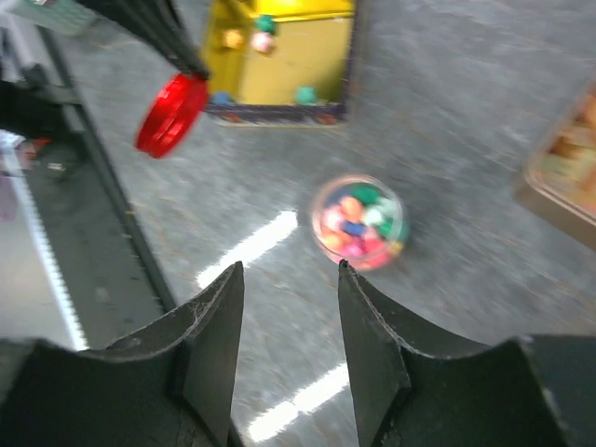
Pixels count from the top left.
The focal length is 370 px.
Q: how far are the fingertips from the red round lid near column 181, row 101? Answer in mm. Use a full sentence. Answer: Measured from the fingertips, the red round lid near column 181, row 101 is 131 mm away.
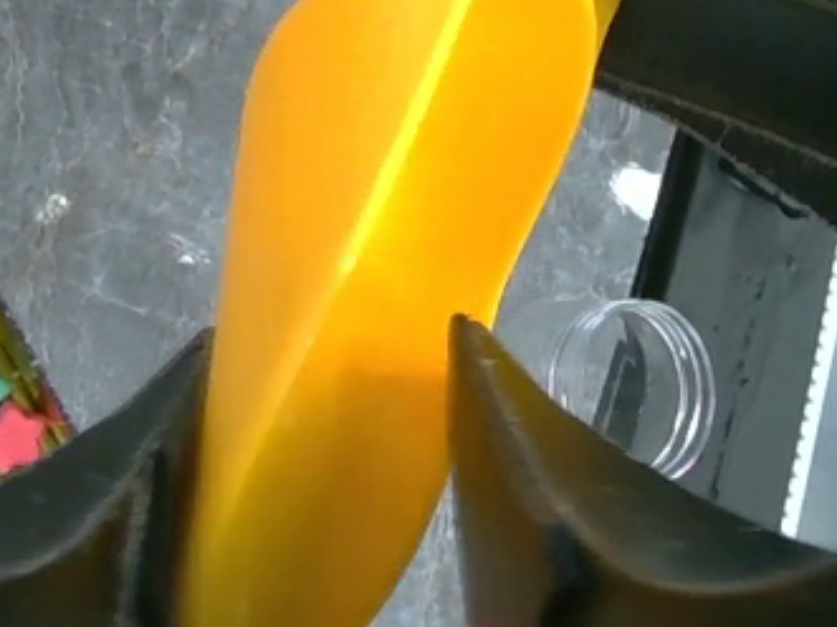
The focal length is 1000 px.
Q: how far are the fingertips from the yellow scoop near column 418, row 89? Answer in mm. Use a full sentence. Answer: Measured from the fingertips, the yellow scoop near column 418, row 89 is 44 mm away.
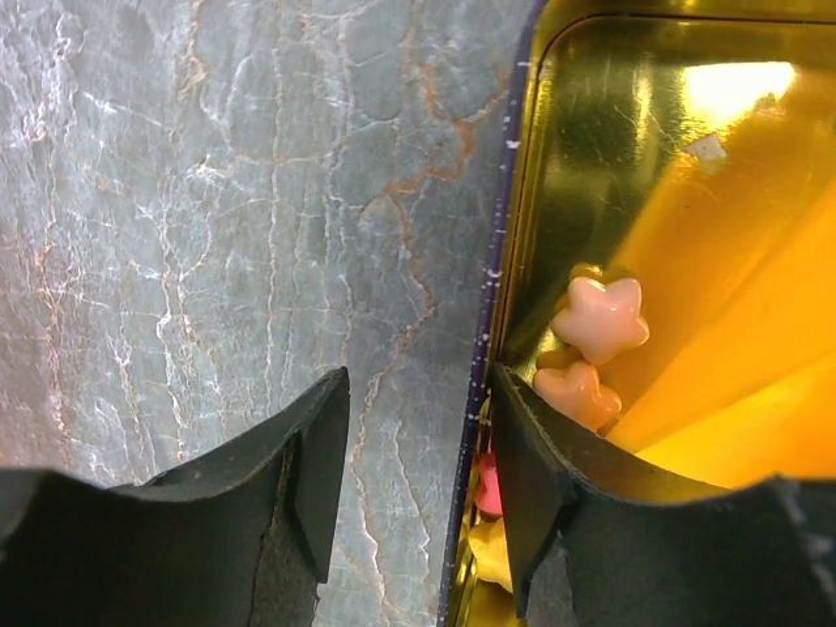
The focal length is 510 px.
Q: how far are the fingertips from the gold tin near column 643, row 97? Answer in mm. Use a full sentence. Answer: Measured from the fingertips, the gold tin near column 643, row 97 is 93 mm away.
